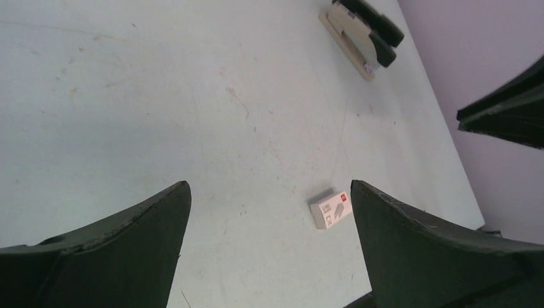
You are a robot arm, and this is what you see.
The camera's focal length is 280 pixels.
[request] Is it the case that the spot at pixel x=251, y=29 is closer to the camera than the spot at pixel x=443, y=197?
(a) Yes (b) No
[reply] a
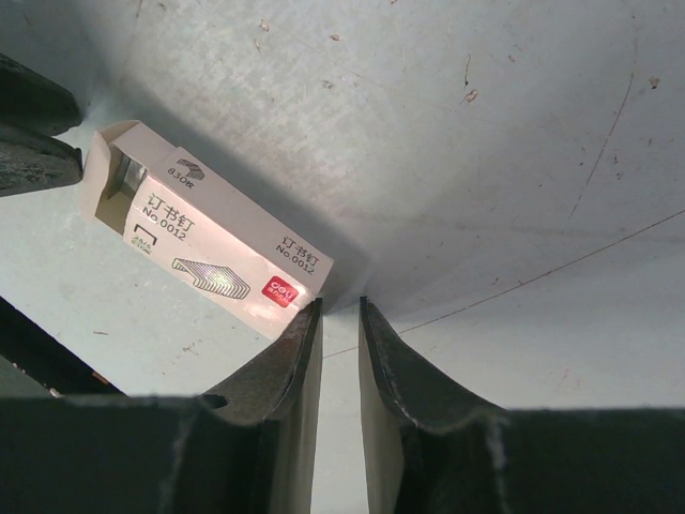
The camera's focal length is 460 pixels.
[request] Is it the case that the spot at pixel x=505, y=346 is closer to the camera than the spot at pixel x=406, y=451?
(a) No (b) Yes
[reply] a
